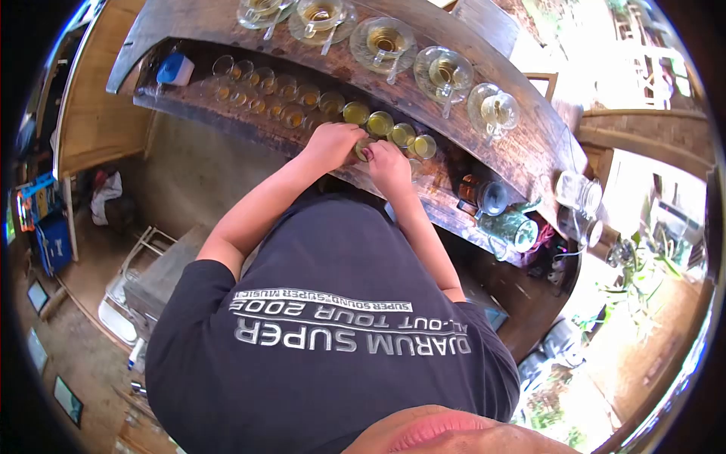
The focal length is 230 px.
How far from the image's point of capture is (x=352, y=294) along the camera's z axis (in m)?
0.259

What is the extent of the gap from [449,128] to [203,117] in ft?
2.150

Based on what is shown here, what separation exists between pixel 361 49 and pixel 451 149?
1.296ft

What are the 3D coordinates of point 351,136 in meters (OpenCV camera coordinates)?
(-0.033, -0.183, 0.461)

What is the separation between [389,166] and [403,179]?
44 millimetres

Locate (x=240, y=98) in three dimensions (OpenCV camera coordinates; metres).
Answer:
(-0.345, -0.345, 0.502)

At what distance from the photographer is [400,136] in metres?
0.610

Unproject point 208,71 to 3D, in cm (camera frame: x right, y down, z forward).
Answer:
(-45.3, -43.5, 44.2)

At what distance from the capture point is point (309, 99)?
54.5 cm

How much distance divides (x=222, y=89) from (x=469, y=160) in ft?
2.521

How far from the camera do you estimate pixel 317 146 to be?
17.73 inches

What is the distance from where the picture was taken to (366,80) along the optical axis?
1.361ft

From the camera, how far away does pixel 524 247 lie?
0.559m

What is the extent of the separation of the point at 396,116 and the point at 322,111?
0.198 metres

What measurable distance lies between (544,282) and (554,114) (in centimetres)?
81.7

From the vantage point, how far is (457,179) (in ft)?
2.239

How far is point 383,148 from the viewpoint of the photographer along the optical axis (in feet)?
1.532

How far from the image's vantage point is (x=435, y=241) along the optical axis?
0.489m
